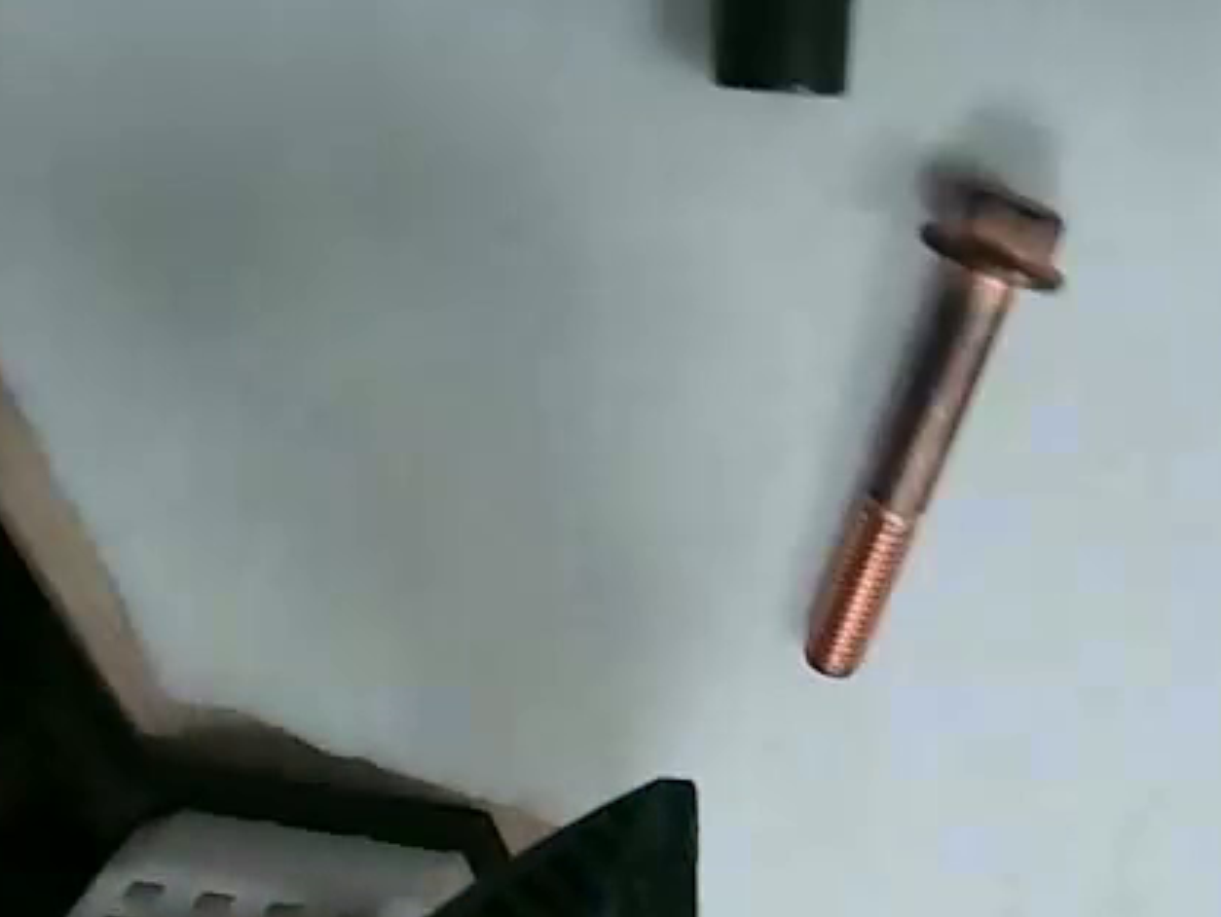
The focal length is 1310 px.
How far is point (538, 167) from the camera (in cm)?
17.6
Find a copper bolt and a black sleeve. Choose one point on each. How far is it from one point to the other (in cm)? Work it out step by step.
Copper bolt: pixel (927, 436), depth ≈ 18.3 cm
Black sleeve: pixel (781, 10), depth ≈ 15.6 cm
Difference across the image ≈ 5.0 cm
Depth difference = 18.3 − 15.6 = 2.7 cm
Straight-line distance = √(difference across the image² + depth difference²) = √(5.0² + 2.7²) = 5.7 cm
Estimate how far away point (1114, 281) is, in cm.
18.4
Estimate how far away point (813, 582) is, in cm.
20.0
